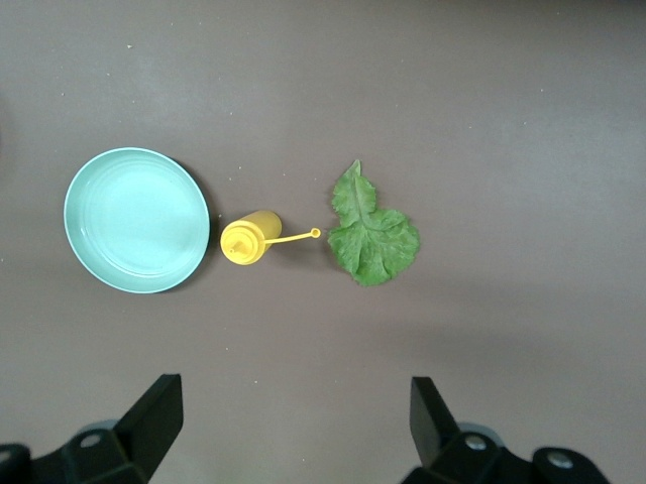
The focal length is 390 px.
Of the ruffled green lettuce leaf at (x=368, y=234) and the yellow squeeze bottle at (x=249, y=238), which one is farther from the camera?
ruffled green lettuce leaf
Give me the range from the camera to the mint-green plate at (x=136, y=221). Report lengths in cm.
54.2
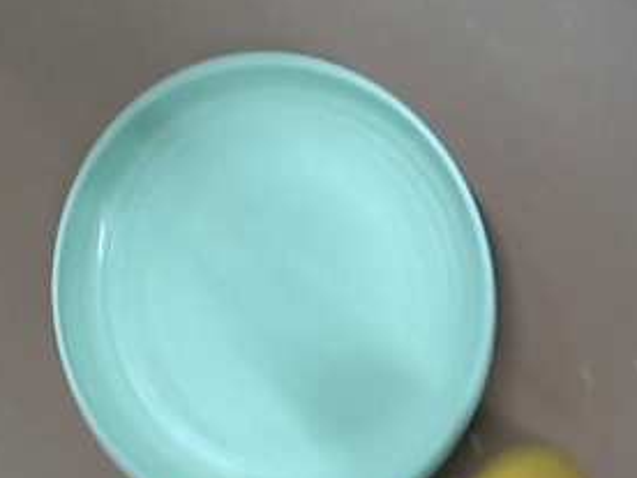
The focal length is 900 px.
Give me the range from the camera to point (x=462, y=248). Report lengths in cm.
35.1
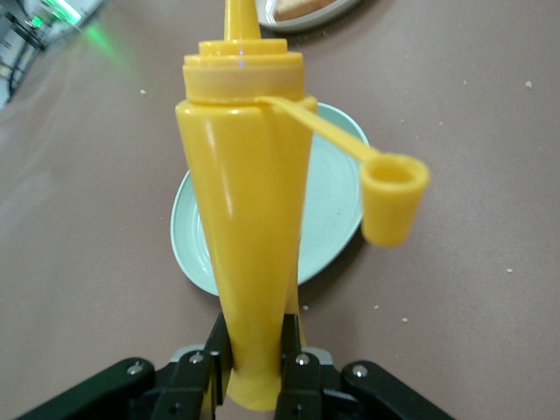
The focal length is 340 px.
Give me the range from the camera to the mint-green plate at (x=336, y=209). Report lengths in cm.
28.1
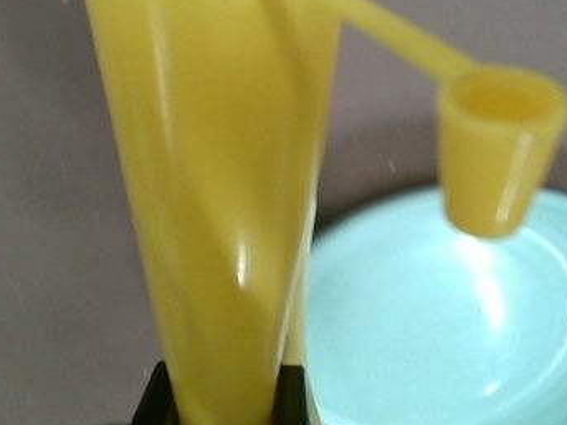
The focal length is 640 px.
Give me the range from the camera to the yellow bottle at (x=214, y=200). Report lengths in cm.
9.1
